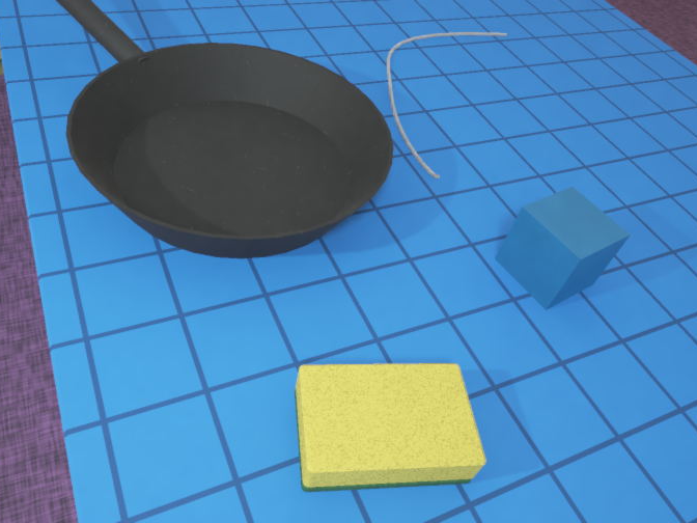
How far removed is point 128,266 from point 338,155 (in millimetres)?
203

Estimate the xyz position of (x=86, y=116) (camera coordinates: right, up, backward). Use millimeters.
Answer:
(-195, 107, -435)

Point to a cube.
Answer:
[560,246]

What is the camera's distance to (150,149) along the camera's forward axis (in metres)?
0.470

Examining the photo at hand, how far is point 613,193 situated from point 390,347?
0.957 ft

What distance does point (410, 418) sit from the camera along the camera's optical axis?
0.322 meters

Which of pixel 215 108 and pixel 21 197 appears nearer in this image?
pixel 215 108

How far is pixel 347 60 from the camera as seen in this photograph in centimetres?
62.5

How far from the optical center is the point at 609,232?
0.417 metres

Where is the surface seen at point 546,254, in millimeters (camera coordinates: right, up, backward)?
(138, 5, -416)

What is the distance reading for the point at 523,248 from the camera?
43.2 centimetres

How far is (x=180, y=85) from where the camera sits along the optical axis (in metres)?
0.512

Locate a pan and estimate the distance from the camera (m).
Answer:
[224,142], 0.492 m

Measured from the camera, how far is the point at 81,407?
0.324 metres

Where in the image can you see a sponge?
[385,427]

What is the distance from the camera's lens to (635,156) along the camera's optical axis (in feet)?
1.951

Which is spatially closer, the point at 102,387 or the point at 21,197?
the point at 102,387

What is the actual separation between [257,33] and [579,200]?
385 mm

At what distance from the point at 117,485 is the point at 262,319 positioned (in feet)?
0.427

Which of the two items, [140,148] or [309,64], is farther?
[309,64]
